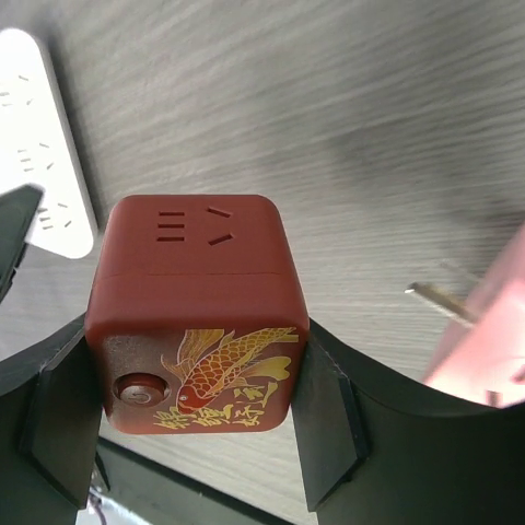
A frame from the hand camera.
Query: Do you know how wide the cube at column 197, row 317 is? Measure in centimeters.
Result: About 5.3cm.
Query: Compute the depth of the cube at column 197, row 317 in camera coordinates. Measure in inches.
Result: About 3.9in.
